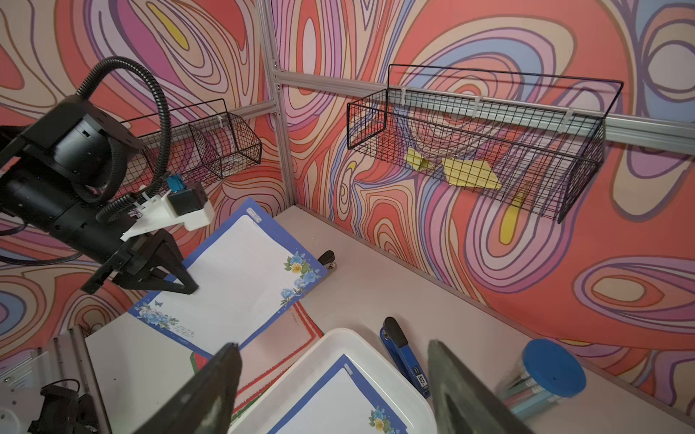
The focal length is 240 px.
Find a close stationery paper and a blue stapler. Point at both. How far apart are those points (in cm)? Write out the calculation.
Close stationery paper: pixel (252, 267), depth ≈ 35.7 cm
Blue stapler: pixel (392, 335), depth ≈ 53.8 cm
Difference in the image plane ≈ 30.4 cm
Depth difference = 53.8 − 35.7 = 18.1 cm
Total distance = √(difference in the image plane² + depth difference²) = √(30.4² + 18.1²) = 35.4 cm
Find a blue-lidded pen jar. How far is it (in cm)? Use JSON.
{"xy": [546, 378], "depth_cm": 32.9}
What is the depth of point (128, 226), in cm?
28.9
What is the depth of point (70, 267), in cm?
58.9
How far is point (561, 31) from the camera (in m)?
0.37
